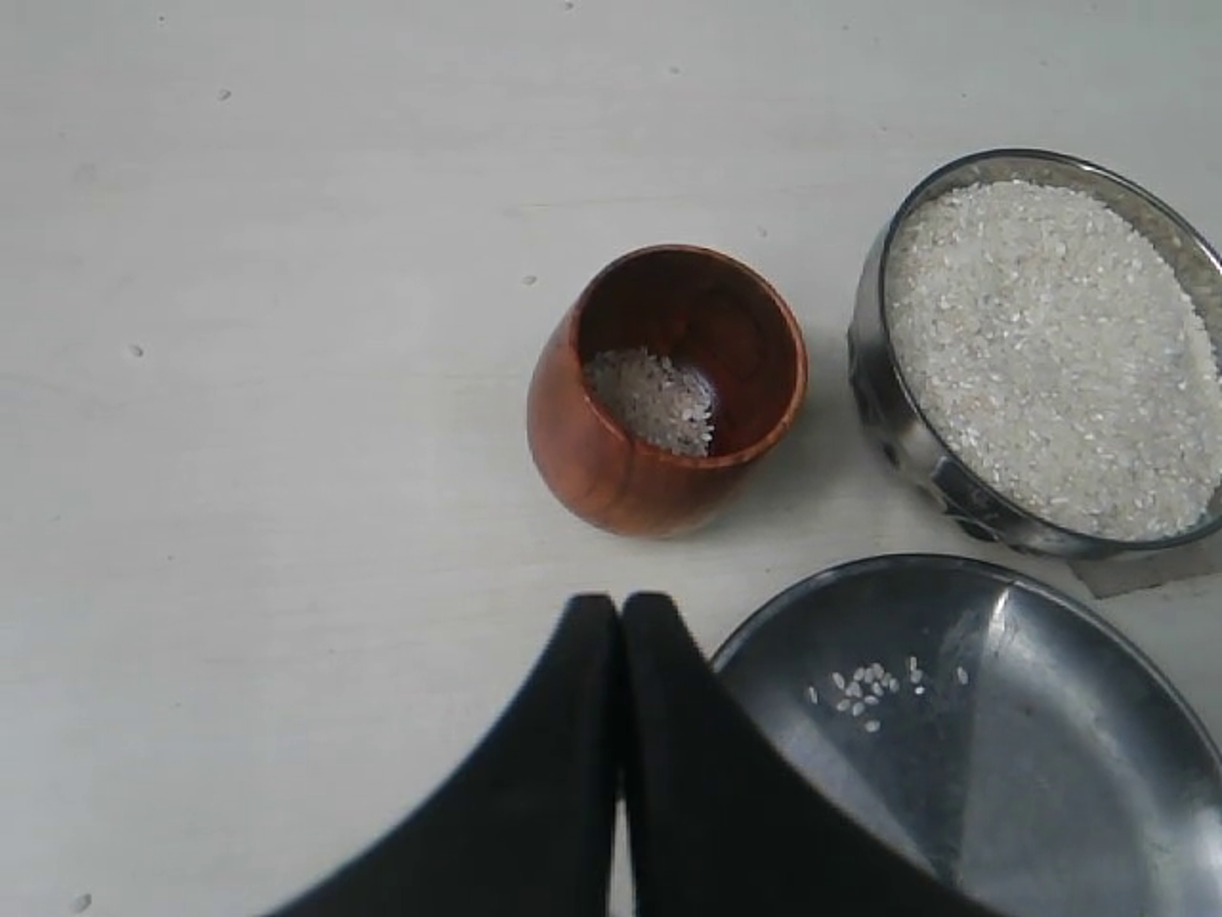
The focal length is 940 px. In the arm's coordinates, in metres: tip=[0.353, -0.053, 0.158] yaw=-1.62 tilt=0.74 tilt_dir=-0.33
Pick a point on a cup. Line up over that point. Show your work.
Cup: pixel (571, 438)
Spot straight below the gripper: (465, 717)
Offset right in the image ≈ 0.017 m
Offset up in the image ≈ 0.068 m
Image right, in the arm's axes = (cos(yaw), sin(yaw)) = (cos(-1.62), sin(-1.62)) = (-0.049, -0.999)
Image up, in the arm's axes = (-sin(yaw), cos(yaw)) = (0.999, -0.049)
Move = offset right × image right + offset up × image up = 0.017 × (-0.049, -0.999) + 0.068 × (0.999, -0.049) = (0.067, -0.020) m
New position = tip + move = (0.353, -0.053) + (0.067, -0.020) = (0.420, -0.073) m
Length of the move = √(0.067² + (-0.020)²) = 0.070 m
Lined up before the move (within 0.02 m)? 0.070 ≥ 0.02, so no
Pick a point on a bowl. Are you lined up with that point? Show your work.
Bowl: pixel (871, 381)
Spot straight below the gripper: (465, 717)
Offset right in the image ≈ 0.112 m
Offset up in the image ≈ 0.098 m
Image right, in the arm's axes = (cos(yaw), sin(yaw)) = (cos(-1.62), sin(-1.62)) = (-0.049, -0.999)
Image up, in the arm's axes = (-sin(yaw), cos(yaw)) = (0.999, -0.049)
Move = offset right × image right + offset up × image up = 0.112 × (-0.049, -0.999) + 0.098 × (0.999, -0.049) = (0.092, -0.117) m
New position = tip + move = (0.353, -0.053) + (0.092, -0.117) = (0.445, -0.170) m
Length of the move = √(0.092² + (-0.117)²) = 0.149 m
Lined up (within 0.02 m)? 0.149 ≥ 0.02, so no
